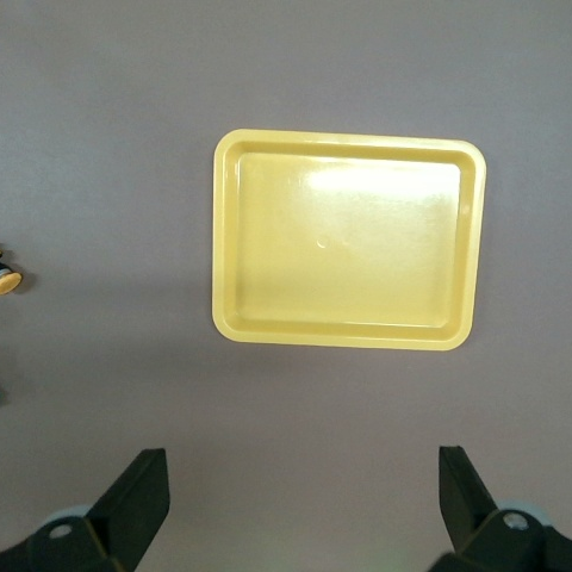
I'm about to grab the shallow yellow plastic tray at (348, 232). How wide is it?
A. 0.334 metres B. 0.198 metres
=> A
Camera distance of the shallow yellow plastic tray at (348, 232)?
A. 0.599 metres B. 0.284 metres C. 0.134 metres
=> A
